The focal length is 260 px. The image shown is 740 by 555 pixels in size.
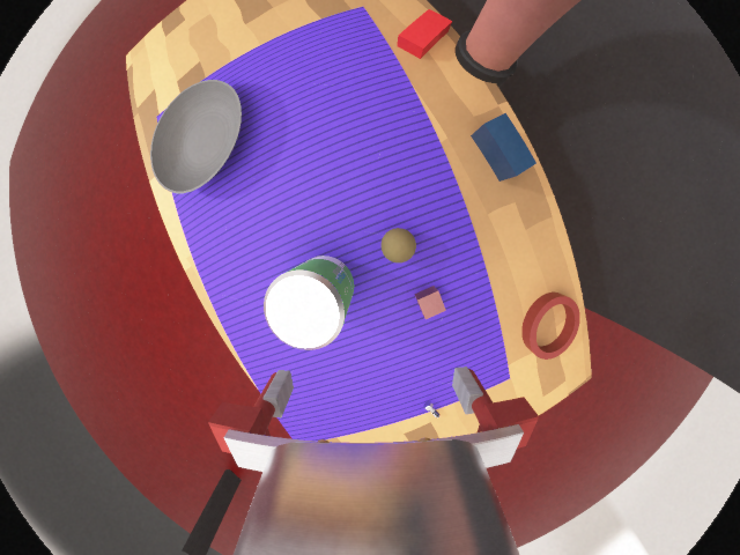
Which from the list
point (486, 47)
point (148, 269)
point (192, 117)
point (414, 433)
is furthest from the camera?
point (148, 269)

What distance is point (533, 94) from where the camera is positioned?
0.364m

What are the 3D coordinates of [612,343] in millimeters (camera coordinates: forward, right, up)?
(1131, 1554, -427)

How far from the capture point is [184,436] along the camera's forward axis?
134.8cm

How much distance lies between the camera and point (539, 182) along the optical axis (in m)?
0.291

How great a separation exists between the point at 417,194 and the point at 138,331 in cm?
182.3

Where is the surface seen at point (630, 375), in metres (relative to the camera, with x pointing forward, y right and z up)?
(1.186, 1.995, -0.747)

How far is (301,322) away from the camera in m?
0.218

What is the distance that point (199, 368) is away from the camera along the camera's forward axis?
3.953ft

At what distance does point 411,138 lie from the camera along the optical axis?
0.286 meters

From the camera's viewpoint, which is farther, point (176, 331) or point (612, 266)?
point (176, 331)

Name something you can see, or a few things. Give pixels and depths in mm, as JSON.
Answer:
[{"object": "can", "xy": [310, 303], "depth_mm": 214}, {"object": "cube", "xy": [430, 302], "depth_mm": 298}, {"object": "bowl", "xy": [195, 135], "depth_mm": 281}, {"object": "ball", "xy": [398, 245], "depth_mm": 273}, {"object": "block", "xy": [503, 148], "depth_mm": 243}, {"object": "bolt", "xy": [431, 408], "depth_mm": 348}]

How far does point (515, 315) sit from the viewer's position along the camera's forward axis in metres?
0.329

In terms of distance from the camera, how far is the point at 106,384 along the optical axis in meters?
1.320

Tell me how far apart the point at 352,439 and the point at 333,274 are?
305mm

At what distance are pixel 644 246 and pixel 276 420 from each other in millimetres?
1639

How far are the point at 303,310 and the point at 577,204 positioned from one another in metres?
0.577

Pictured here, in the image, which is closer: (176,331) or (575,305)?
(575,305)
